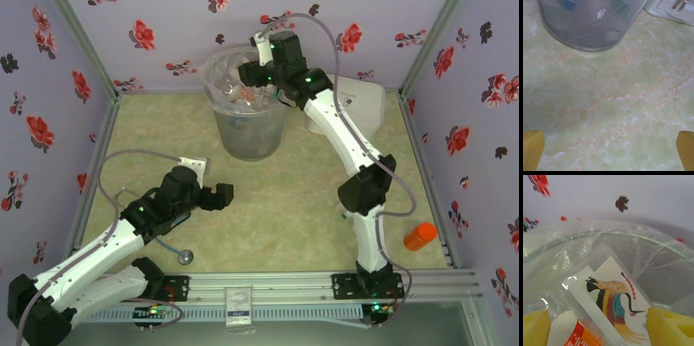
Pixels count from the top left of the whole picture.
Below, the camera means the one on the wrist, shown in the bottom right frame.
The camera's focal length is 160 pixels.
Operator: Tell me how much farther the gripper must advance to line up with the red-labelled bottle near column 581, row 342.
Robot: 4.0 cm ahead.
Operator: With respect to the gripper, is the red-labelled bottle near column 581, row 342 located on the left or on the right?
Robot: The answer is left.
